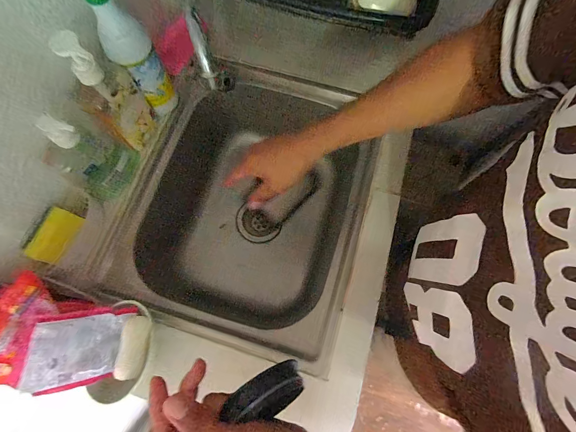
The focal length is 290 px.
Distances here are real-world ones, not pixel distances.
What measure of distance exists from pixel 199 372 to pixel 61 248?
0.319m

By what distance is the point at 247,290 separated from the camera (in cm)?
65.6

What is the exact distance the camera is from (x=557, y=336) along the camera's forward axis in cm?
17.4

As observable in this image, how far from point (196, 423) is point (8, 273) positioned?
0.350 metres

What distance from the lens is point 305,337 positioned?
46.2 cm

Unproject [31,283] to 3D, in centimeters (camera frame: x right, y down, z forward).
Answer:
(-29.7, 7.8, 33.9)

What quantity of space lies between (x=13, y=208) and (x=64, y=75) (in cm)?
18.9

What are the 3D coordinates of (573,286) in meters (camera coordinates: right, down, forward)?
(0.167, 0.042, 0.172)

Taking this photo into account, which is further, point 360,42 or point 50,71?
point 360,42

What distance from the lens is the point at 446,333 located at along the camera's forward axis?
0.937 ft

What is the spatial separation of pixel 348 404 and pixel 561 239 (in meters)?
0.342

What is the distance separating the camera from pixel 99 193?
0.484 m

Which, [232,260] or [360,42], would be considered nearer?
[360,42]

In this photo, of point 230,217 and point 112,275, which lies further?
point 230,217

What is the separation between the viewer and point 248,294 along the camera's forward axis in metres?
0.653

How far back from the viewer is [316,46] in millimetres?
580

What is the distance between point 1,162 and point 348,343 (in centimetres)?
52.6

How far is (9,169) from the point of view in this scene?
370 millimetres

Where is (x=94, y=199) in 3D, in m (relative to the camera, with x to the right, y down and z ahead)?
(-0.317, -0.027, 0.481)

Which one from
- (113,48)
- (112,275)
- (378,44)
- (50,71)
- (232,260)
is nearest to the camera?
(50,71)

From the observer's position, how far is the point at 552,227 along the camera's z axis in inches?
7.38

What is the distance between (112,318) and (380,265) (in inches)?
16.32

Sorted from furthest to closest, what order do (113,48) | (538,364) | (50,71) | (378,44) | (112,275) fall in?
(378,44)
(112,275)
(113,48)
(50,71)
(538,364)
